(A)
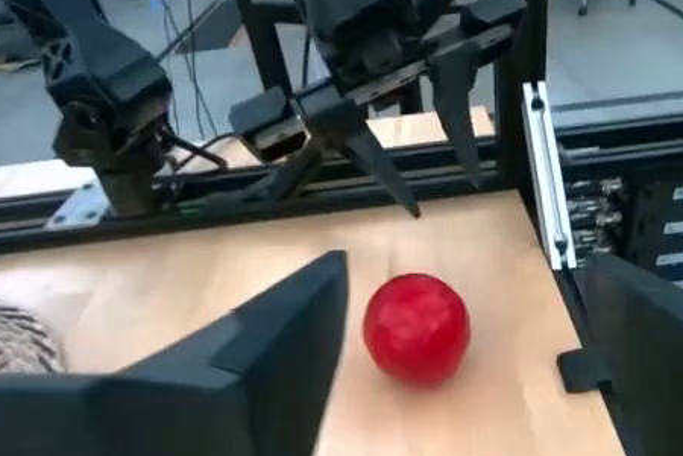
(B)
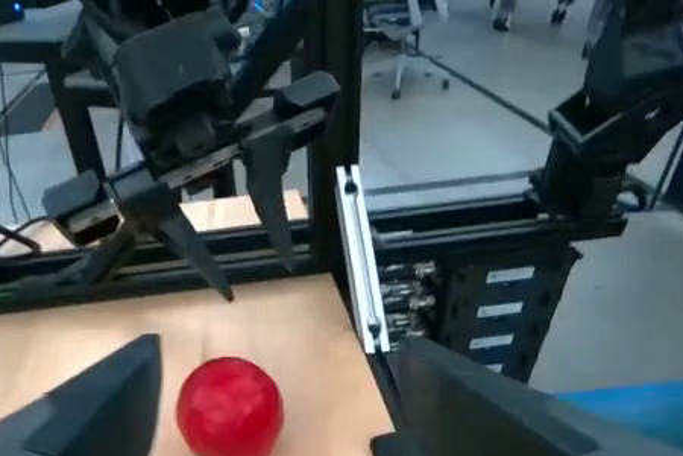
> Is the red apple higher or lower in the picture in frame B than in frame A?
Lower
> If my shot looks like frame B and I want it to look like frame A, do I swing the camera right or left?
Left
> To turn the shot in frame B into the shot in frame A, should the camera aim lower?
Yes
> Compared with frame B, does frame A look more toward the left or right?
Left
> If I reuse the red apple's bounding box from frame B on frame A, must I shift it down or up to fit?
Up
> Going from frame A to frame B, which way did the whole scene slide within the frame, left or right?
Left
